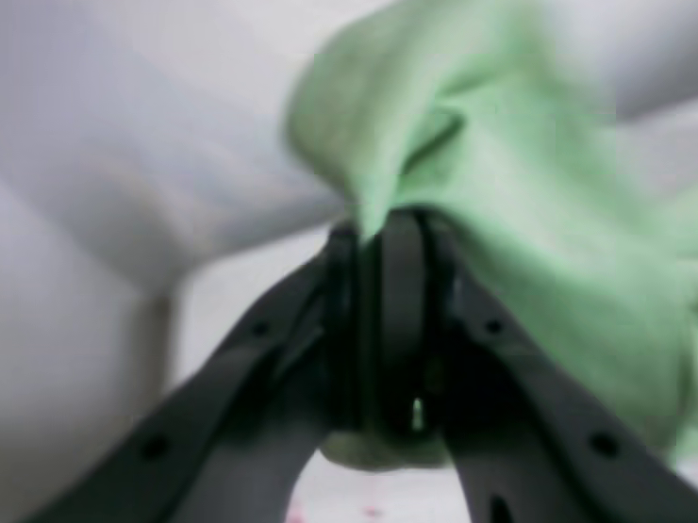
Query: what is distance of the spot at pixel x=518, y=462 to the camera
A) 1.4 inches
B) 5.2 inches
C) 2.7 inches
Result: C) 2.7 inches
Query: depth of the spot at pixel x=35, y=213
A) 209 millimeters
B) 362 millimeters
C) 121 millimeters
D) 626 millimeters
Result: D) 626 millimeters
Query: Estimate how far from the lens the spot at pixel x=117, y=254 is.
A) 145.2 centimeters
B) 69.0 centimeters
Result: B) 69.0 centimeters
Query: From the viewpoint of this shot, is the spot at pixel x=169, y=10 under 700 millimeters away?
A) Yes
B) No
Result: A) Yes
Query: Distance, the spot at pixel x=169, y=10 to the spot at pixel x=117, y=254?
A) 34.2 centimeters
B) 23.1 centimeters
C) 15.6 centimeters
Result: A) 34.2 centimeters
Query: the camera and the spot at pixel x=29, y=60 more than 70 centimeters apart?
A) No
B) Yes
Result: A) No
